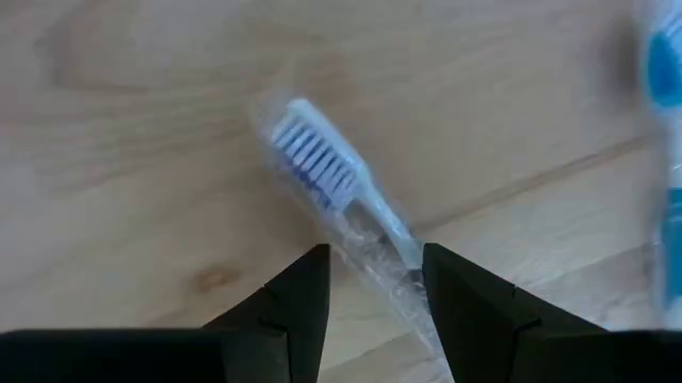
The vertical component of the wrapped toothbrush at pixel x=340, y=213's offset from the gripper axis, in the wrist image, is 1.3 cm up.
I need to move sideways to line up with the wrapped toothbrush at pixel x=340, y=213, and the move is 1.1 cm to the left.
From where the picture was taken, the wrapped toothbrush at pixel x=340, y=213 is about 10.8 cm away.
